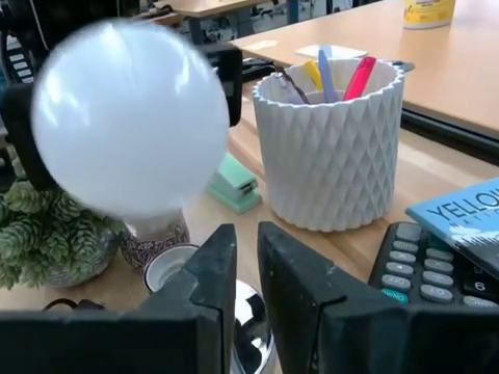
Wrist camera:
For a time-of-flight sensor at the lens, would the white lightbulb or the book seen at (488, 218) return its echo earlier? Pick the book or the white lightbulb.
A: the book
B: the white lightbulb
B
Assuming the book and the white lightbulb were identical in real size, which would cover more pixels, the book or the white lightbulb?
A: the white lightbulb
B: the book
A
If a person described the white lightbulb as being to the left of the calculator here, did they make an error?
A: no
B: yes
A
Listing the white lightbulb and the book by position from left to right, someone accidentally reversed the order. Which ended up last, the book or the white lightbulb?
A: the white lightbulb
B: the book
A
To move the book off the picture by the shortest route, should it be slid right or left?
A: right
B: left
A
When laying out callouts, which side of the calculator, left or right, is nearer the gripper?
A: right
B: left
B
